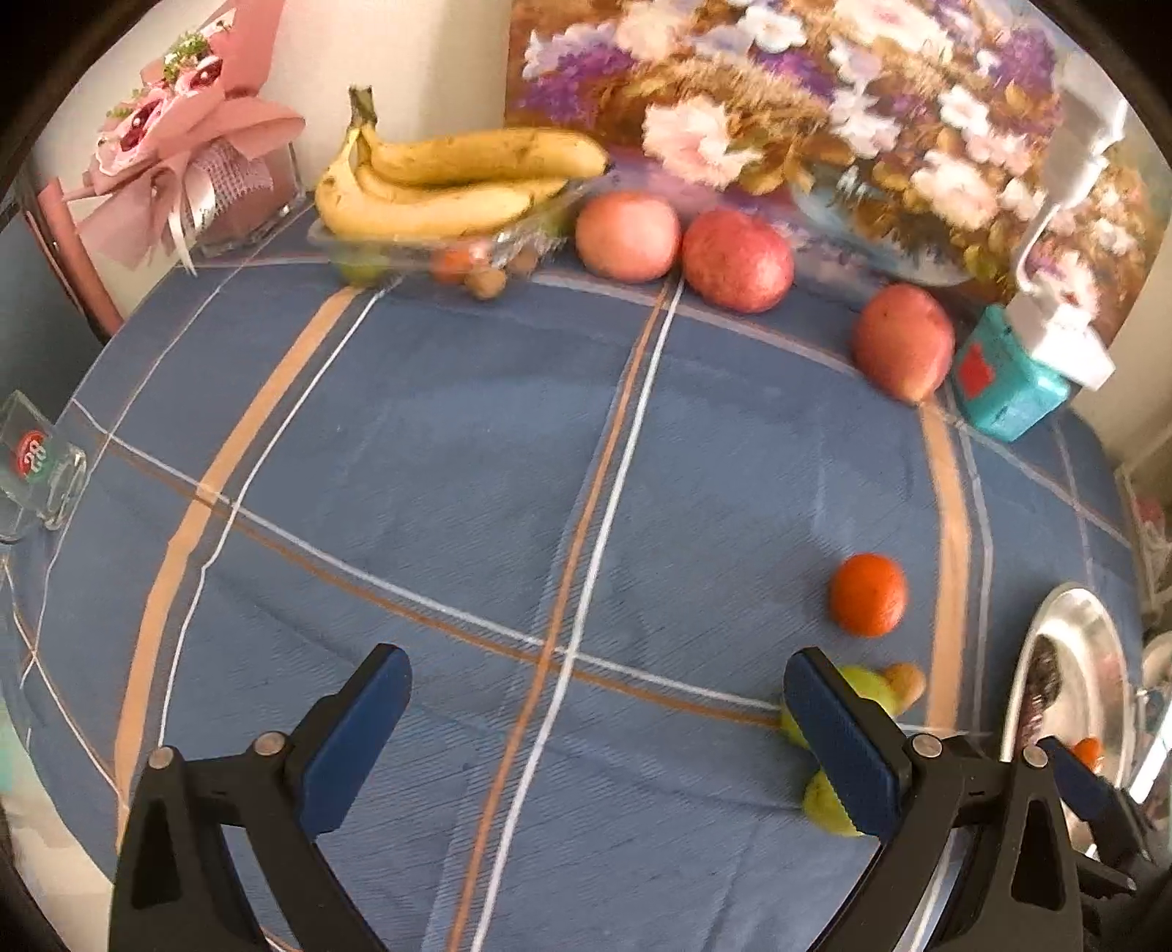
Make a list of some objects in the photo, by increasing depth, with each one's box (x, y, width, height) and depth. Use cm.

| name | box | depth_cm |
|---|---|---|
| green lime | [803, 770, 58, 67] | 13.3 |
| green lime | [779, 666, 120, 83] | 14.8 |
| yellow banana | [362, 124, 246, 62] | 20.6 |
| yellow banana | [315, 127, 218, 113] | 21.5 |
| clear plastic fruit container | [308, 181, 287, 116] | 22.5 |
| yellow banana | [355, 163, 212, 41] | 23.7 |
| red pomegranate | [683, 209, 111, 104] | 23.8 |
| green lime | [335, 262, 55, 26] | 25.8 |

